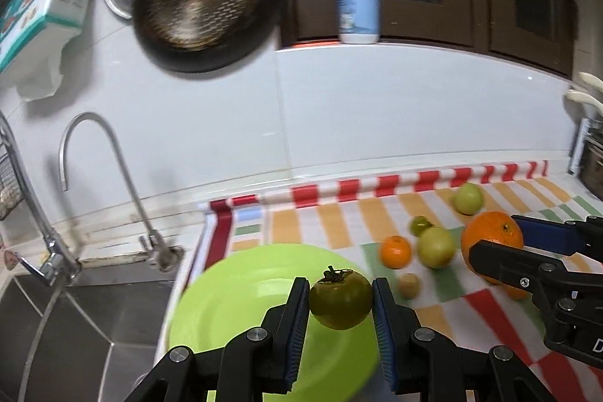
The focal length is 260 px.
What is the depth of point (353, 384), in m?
0.181
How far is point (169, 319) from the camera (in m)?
0.249
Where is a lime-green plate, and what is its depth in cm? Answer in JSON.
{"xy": [240, 313], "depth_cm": 25.4}
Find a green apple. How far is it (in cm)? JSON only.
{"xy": [469, 198], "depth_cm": 36.9}
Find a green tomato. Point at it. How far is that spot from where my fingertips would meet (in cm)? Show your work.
Where the fingertips would meet: at (339, 287), depth ≈ 13.1 cm
Green tomato: at (341, 299), depth ≈ 10.7 cm
Ahead = object depth - fingertip depth = 10.7 - 13.1 = -2.4 cm
Right of the fingertips ≈ 0.1 cm
Down from the fingertips ≈ -0.1 cm
Straight-line distance = √(ahead² + right² + down²) = √((-2.4)² + 0.1² + (-0.1)²) = 2.4 cm
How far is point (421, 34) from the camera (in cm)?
37.2
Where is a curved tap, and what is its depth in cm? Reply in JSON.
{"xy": [126, 173], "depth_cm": 25.6}
